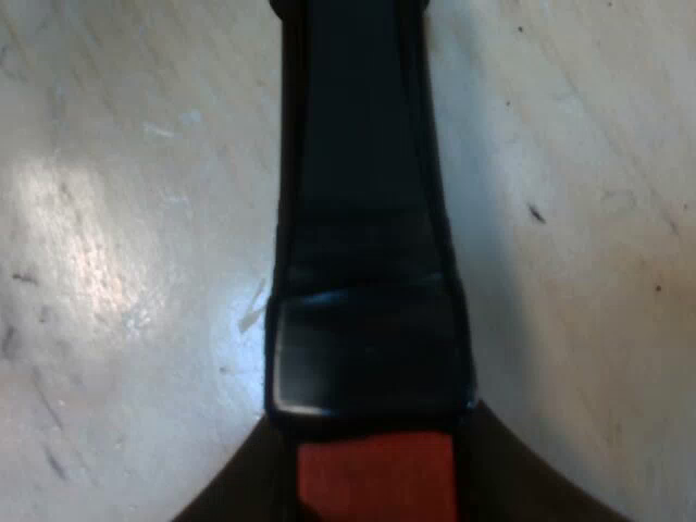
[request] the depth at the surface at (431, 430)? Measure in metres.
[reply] Roughly 0.08 m from the viewpoint.
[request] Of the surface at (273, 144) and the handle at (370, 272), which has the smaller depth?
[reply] The handle at (370, 272) is in front.
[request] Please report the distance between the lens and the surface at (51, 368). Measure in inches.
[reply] 5 in, roughly.
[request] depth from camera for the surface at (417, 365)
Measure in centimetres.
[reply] It's 8 cm away.
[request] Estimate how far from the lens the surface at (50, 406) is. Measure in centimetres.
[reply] It's roughly 12 cm from the lens.
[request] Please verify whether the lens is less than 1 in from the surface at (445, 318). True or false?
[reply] False.
